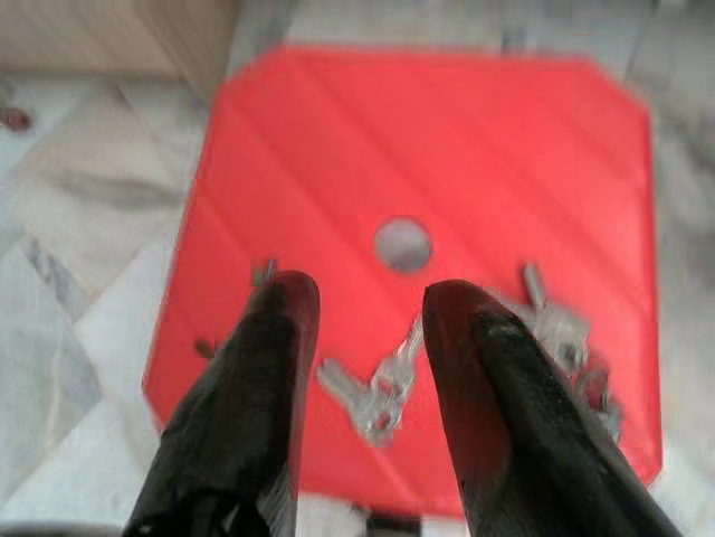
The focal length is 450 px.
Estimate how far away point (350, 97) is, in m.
0.268
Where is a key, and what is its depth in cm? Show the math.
Location: (373, 416)
Opposite edges: (323, 363), (392, 432)
Span in the image = √((392 - 323)² + (432 - 363)²) = 98 px
Physical span ≈ 4.7 cm
Depth = focal length · physical span / span in the image = 450 · 4.7 / 98 = 21.6 cm
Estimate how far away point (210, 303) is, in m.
0.243
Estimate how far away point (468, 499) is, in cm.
7.0
